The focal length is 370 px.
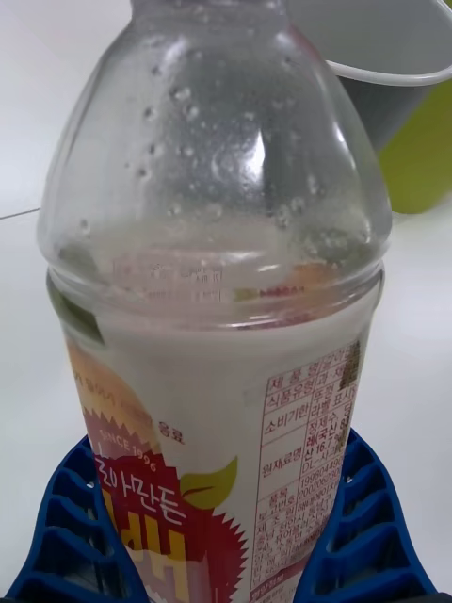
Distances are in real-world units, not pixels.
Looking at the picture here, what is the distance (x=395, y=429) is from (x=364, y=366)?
63 mm

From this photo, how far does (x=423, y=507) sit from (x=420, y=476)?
0.025 m

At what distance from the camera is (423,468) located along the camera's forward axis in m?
0.332

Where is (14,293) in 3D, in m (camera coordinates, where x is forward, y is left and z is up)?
(0.329, 0.188, 0.009)

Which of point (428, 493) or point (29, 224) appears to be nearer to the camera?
point (428, 493)

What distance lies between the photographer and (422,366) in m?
0.387

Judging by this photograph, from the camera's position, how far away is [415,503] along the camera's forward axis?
1.034 feet

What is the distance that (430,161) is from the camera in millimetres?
422

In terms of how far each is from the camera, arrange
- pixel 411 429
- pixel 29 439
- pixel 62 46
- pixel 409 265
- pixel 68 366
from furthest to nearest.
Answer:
pixel 62 46 > pixel 409 265 > pixel 411 429 > pixel 68 366 > pixel 29 439

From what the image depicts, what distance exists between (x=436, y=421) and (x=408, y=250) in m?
0.216

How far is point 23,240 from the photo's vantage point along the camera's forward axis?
352 mm

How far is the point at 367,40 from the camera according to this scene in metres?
0.313

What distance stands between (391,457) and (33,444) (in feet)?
0.985

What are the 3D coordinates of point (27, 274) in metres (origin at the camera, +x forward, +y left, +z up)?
(0.339, 0.181, 0.027)

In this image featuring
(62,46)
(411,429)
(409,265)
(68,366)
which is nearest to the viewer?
(68,366)

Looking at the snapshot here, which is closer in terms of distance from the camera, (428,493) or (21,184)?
(428,493)

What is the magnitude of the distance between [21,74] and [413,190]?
0.509 metres

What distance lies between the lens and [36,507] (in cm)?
25.7

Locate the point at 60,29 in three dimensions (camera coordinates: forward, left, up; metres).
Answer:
(0.526, 0.235, 0.393)

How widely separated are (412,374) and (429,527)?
0.448 ft

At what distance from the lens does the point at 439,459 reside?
0.340 metres

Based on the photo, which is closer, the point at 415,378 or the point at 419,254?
the point at 415,378

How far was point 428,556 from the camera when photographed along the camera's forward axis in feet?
0.973
